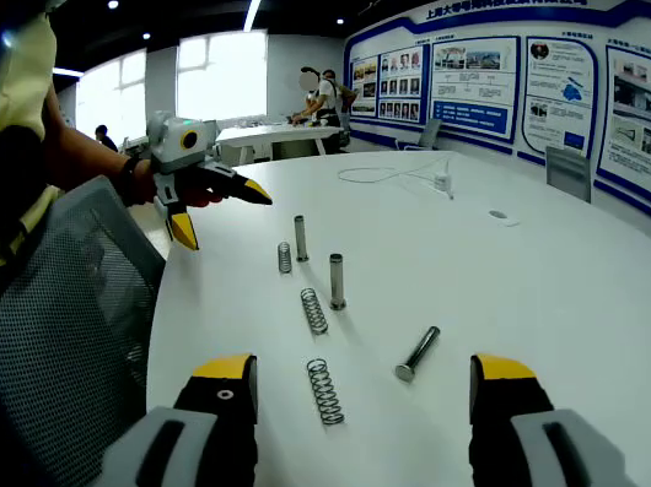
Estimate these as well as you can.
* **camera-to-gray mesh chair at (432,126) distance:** 102.6 inches
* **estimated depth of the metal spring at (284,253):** 12.5 inches
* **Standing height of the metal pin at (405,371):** 0.6 inches
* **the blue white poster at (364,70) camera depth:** 147.6 inches
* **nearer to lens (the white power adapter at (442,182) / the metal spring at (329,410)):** The metal spring
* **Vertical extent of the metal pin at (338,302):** 2.3 inches
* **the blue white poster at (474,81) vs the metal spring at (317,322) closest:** The metal spring
